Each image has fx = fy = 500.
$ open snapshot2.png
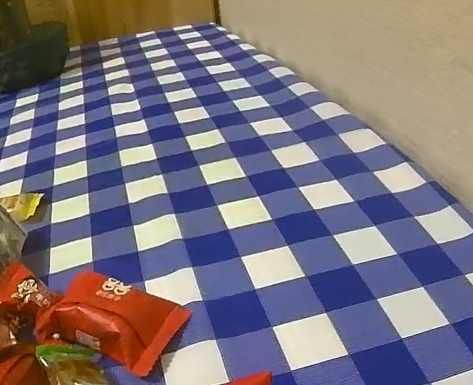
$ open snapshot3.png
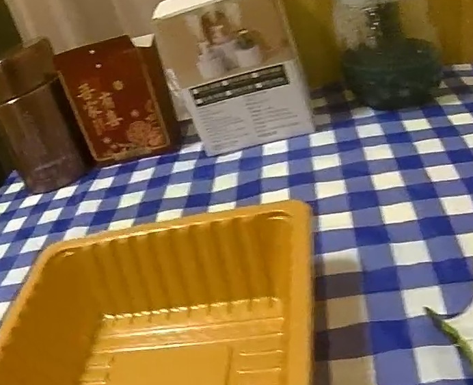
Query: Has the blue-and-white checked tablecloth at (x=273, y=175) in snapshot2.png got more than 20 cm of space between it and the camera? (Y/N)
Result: Y
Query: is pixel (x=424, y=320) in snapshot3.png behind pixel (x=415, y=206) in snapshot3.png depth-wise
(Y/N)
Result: N
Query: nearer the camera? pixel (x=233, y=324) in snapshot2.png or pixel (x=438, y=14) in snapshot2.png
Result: Pixel (x=233, y=324) in snapshot2.png
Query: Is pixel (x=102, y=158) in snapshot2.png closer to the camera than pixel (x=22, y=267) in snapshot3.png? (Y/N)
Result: Y
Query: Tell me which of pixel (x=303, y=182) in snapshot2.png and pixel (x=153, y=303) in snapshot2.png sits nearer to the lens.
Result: Pixel (x=153, y=303) in snapshot2.png
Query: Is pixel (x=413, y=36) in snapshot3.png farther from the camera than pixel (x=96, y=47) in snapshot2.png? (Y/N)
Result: N
